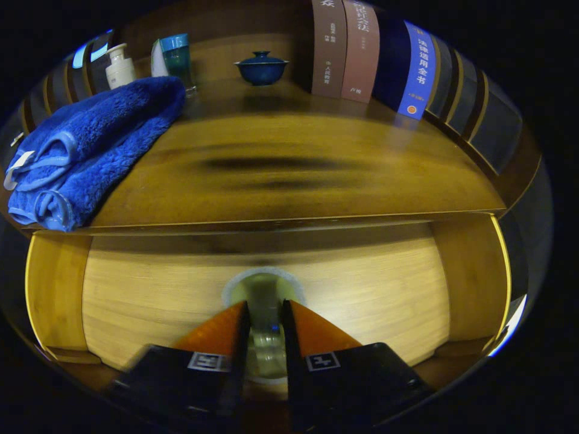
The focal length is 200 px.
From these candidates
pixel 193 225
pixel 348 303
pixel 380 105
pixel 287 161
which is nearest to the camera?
pixel 193 225

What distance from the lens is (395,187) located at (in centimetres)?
9.8

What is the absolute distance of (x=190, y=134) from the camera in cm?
12.2

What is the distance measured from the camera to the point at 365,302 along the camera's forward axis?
16.5 centimetres

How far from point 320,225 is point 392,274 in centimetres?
15.4

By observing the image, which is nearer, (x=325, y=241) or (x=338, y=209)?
(x=338, y=209)

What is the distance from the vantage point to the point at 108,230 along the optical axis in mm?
72

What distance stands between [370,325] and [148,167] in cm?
23.5

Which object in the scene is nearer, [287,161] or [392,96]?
[287,161]

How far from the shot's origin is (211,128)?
12.7cm

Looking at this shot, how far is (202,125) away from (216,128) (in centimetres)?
1.7

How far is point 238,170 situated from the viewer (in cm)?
9.8

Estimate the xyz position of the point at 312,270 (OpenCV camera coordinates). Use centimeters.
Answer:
(2.2, 5.8, 18.2)

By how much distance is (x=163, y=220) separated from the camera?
0.249 ft

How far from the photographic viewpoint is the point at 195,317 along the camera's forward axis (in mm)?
144

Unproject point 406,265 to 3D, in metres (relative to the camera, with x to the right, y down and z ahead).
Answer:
(0.134, 0.061, 0.190)

